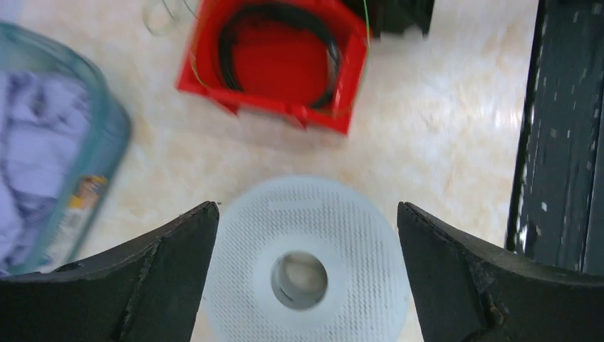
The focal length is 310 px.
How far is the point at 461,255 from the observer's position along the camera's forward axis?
87 mm

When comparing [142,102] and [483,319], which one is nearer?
[483,319]

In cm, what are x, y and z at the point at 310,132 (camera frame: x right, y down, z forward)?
(0.5, -4.6, 36.8)

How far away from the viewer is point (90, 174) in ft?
1.136

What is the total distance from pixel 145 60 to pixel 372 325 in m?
0.426

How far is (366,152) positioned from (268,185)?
0.124m

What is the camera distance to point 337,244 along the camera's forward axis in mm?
286

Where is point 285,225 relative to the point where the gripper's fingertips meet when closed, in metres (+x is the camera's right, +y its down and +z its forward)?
(-0.021, 0.033, 0.146)

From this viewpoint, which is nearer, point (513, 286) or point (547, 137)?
point (513, 286)

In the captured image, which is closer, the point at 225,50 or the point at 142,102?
the point at 225,50

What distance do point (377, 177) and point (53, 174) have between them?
15.08 inches

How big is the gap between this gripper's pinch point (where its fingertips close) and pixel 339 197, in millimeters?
144

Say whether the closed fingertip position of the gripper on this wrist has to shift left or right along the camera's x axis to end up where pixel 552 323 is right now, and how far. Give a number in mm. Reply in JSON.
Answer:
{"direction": "right", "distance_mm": 45}

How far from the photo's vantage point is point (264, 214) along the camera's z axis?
300 mm

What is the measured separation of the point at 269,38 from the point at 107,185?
0.283 metres

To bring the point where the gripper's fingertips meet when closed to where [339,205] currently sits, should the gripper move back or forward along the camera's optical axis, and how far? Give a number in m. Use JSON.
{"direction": "forward", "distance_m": 0.140}

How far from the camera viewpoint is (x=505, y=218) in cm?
32.4

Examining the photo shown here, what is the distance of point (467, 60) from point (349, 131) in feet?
0.507

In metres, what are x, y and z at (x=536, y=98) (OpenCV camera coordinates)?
(0.248, -0.078, 0.328)

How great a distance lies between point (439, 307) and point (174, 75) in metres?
0.415

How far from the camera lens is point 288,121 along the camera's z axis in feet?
1.225

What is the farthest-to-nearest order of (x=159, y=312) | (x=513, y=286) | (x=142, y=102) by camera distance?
(x=142, y=102) > (x=159, y=312) > (x=513, y=286)

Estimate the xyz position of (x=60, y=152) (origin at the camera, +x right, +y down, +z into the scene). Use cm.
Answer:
(-29.4, -2.3, 36.4)

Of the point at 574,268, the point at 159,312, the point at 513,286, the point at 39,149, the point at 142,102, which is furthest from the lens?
the point at 142,102

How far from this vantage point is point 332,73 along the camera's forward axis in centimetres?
34.9

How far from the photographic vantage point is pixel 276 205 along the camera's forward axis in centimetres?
29.9

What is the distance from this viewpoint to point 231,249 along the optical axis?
0.301m
